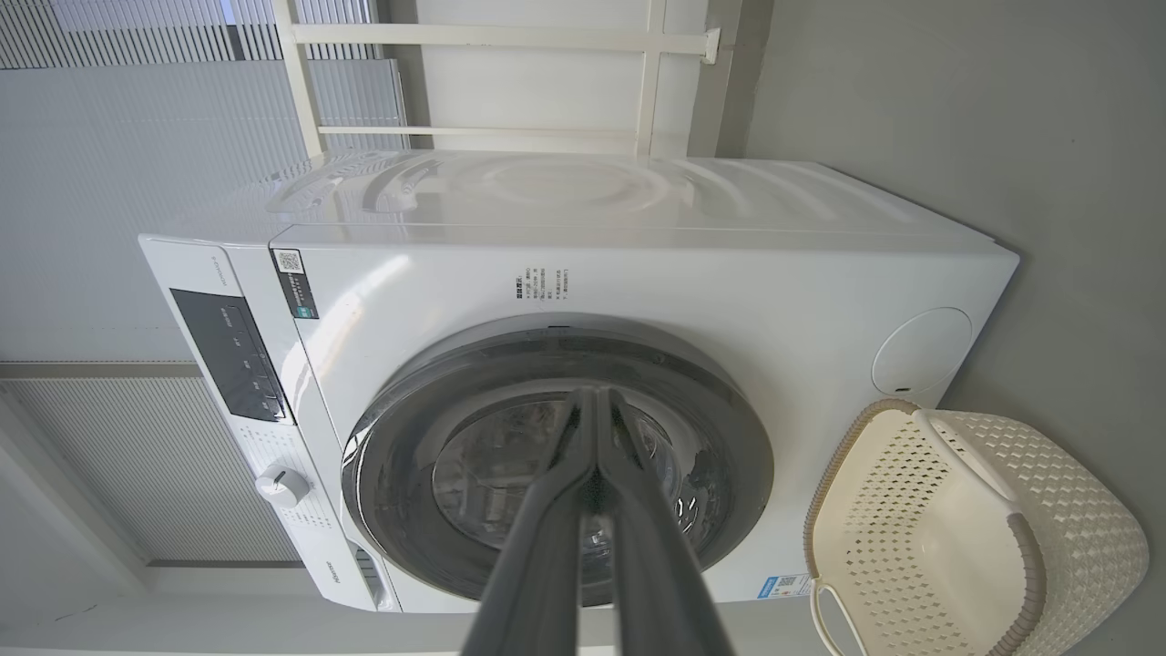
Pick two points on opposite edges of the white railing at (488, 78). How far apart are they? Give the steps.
True span ≈ 82.8 cm
Edge pixels: (289, 78), (657, 78)
Span in pixels = 657 − 289 = 368 px
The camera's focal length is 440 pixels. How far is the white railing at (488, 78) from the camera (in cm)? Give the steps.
Depth = focal length × true span ÷ span in pixels = 440 × 82.8 ÷ 368 = 99.0 cm
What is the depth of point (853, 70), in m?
0.651
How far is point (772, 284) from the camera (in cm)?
39.6
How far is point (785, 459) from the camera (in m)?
0.533
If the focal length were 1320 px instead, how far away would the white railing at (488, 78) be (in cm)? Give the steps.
Depth = focal length × true span ÷ span in pixels = 1320 × 82.8 ÷ 368 = 297.0 cm
